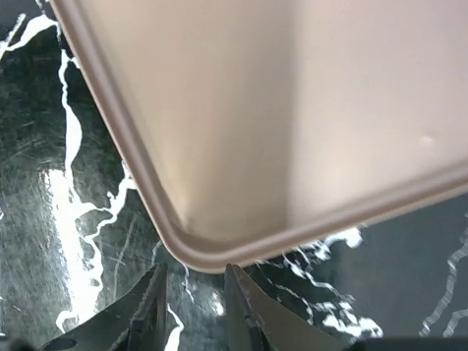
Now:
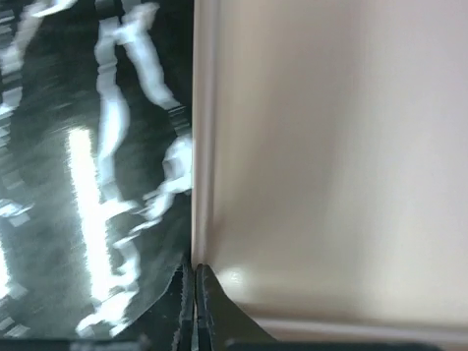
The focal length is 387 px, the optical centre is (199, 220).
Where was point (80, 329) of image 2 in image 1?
[58, 324]
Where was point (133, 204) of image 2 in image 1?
[98, 203]
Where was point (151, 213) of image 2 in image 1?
[115, 209]
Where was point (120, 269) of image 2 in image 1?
[90, 263]
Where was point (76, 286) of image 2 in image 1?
[53, 282]
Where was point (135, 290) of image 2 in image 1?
[106, 280]
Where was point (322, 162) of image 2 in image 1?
[249, 151]
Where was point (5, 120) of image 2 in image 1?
out of view
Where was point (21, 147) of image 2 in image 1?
out of view
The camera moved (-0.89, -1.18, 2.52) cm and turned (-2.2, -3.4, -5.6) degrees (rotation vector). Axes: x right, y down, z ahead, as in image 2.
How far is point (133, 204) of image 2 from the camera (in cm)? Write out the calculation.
Match in image 1: (98, 203)
Lens distortion: small
Corrected for the turn = (98, 203) rotated by (2.2, 3.4, 5.6) degrees = (125, 180)
Parallax in y = 180 - 204 = -24 px
Pixels from centre = 180 - 220 = -40 px
Depth = (focal length * move down - pixels from centre * move ahead) / parallax = (387 * (-1.18) - (-40) * 2.52) / (-24) = (-456.66 - (-100.8)) / (-24) = -355.86 / (-24) = 14.8 cm
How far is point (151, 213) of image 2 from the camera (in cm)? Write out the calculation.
Match in image 1: (115, 209)
Lens distortion: small
Corrected for the turn = (115, 209) rotated by (2.2, 3.4, 5.6) degrees = (141, 187)
Parallax in y = 187 - 213 = -26 px
Pixels from centre = 187 - 220 = -33 px
Depth = (focal length * move down - pixels from centre * move ahead) / parallax = (387 * (-1.18) - (-33) * 2.52) / (-26) = (-456.66 - (-83.16)) / (-26) = -373.5 / (-26) = 14.4 cm
